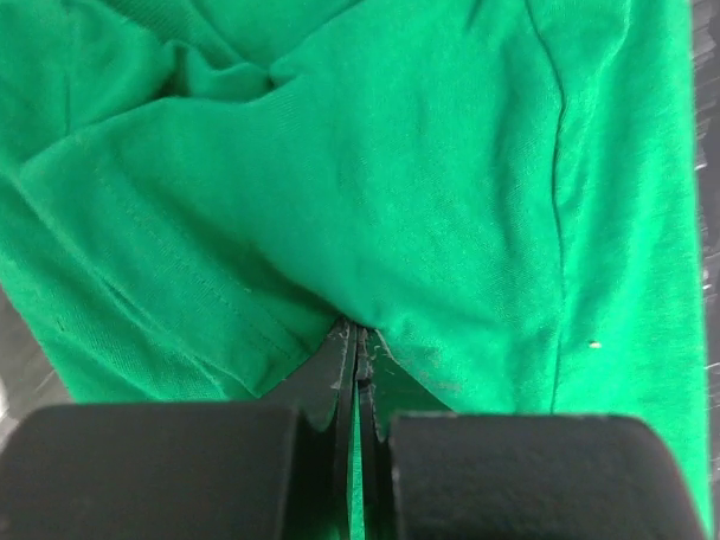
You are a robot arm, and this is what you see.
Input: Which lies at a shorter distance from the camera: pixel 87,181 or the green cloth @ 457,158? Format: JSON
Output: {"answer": "pixel 87,181"}
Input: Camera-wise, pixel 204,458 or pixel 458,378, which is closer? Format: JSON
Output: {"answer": "pixel 204,458"}
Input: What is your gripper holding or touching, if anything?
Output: Green cloth
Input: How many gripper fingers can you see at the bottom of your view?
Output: Two
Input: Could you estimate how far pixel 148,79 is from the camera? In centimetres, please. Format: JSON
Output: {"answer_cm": 11.8}
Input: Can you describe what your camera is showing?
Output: A rumpled green cloth with visible seams fills most of the view, with the tips of two dark gripper fingers against it and a dark grey surface showing at the edges.
